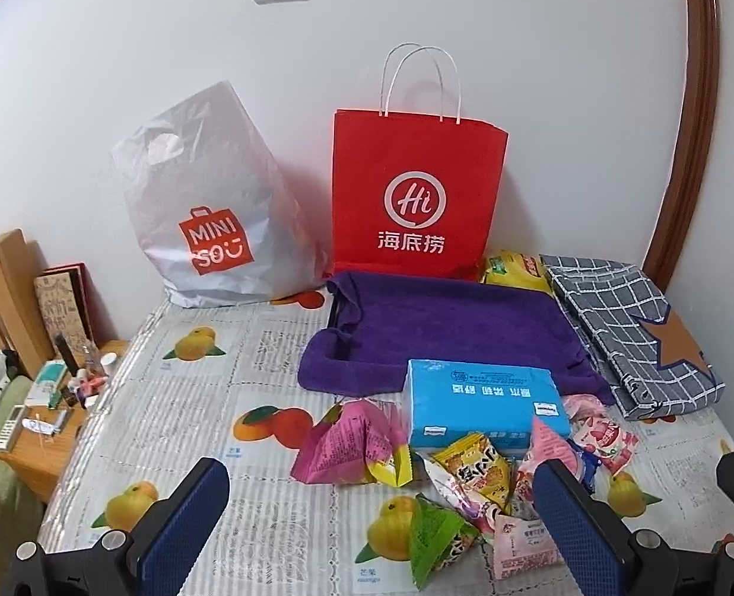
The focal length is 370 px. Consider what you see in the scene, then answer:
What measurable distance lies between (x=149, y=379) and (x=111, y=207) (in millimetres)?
424

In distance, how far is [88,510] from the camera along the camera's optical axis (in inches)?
8.91

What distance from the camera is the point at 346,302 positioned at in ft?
1.709

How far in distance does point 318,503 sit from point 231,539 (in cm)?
8.3

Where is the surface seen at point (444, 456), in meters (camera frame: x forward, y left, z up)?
(0.293, -0.068, -0.138)

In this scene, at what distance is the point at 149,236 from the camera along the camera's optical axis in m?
0.461

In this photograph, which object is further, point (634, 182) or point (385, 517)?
point (634, 182)

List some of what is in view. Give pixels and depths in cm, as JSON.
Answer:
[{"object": "puffed pyramid pouch", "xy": [350, 444], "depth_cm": 26.9}]

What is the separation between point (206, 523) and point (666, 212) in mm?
897

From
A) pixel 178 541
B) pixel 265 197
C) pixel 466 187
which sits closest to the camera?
pixel 178 541

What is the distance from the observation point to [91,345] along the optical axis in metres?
0.592

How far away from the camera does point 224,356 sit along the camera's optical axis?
0.427 m

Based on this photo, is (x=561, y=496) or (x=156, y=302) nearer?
(x=561, y=496)

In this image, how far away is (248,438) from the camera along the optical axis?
0.327 m

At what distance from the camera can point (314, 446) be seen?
0.907ft

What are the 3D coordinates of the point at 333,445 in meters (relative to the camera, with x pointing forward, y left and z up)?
(0.267, 0.027, -0.114)

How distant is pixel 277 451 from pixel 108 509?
18.4 centimetres

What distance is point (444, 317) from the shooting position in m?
0.517
